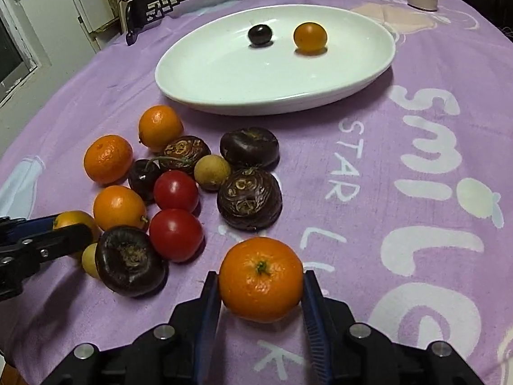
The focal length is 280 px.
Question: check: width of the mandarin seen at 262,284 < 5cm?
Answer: yes

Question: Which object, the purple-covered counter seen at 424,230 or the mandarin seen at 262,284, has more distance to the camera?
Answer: purple-covered counter

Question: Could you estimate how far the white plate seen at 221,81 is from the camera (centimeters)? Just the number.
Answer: 26.5

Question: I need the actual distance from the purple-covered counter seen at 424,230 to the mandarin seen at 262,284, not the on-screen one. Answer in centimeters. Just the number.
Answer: 10.5

